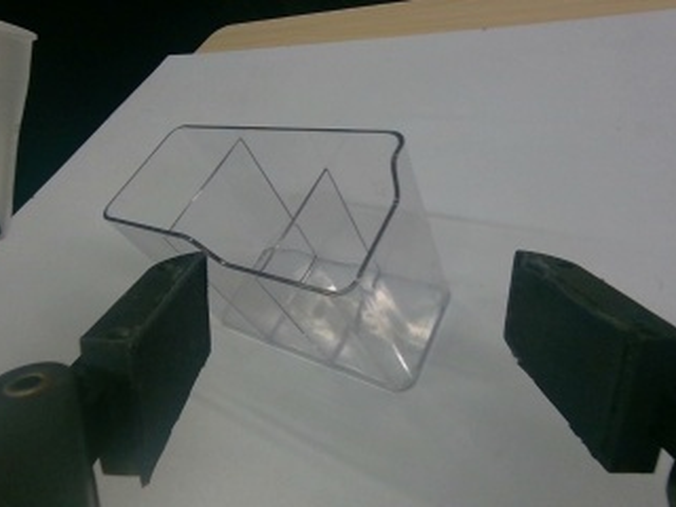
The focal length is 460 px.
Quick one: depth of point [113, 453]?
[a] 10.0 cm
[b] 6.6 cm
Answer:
[b] 6.6 cm
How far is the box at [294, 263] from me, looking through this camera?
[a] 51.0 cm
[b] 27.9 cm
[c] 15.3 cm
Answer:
[b] 27.9 cm
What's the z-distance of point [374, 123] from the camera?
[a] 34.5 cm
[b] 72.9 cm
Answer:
[a] 34.5 cm
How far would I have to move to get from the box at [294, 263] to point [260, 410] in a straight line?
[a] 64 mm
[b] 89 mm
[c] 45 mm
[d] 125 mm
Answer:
[b] 89 mm
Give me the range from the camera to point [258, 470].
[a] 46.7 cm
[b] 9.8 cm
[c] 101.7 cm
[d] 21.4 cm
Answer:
[d] 21.4 cm
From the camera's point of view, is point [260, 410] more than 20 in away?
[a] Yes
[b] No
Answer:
[b] No
